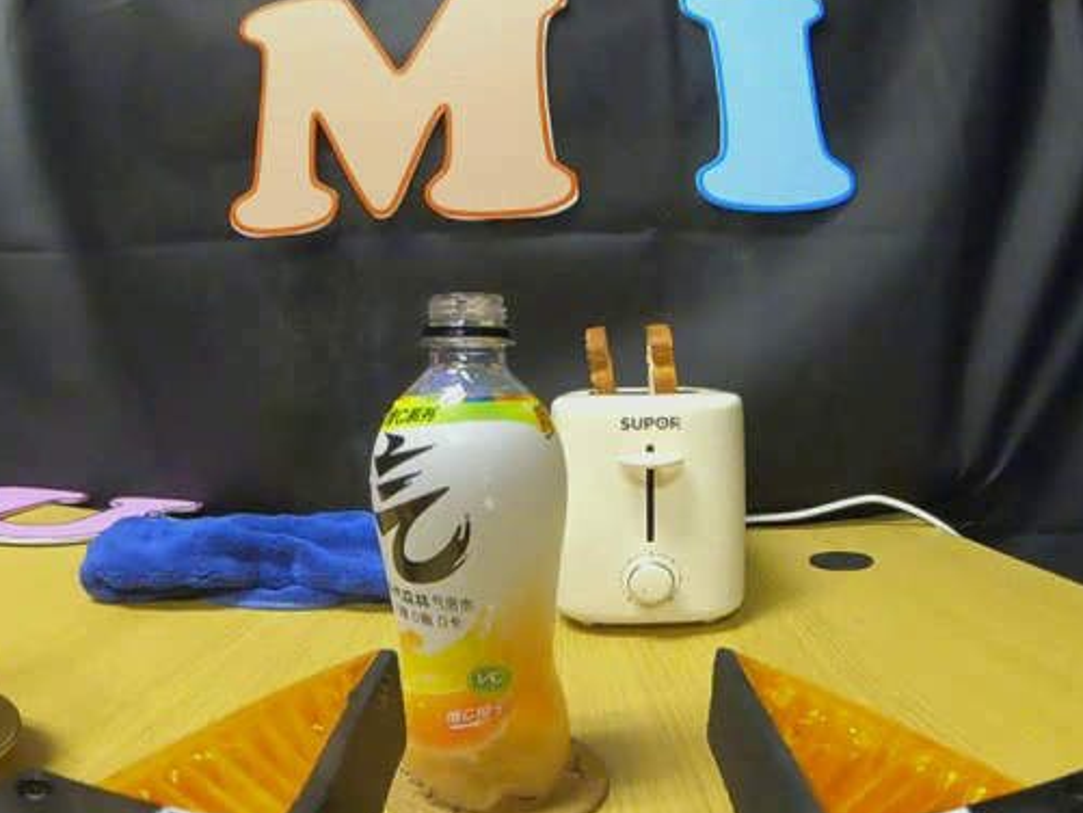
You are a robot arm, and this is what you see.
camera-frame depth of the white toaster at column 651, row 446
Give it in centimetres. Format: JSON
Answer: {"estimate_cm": 44.4}
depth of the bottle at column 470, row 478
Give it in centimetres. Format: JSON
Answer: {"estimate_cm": 19.7}
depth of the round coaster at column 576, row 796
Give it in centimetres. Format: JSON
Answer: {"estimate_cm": 23.0}
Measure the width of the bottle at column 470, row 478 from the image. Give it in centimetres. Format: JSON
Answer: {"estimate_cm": 5.5}
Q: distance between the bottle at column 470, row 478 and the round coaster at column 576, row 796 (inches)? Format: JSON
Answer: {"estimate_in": 6.5}
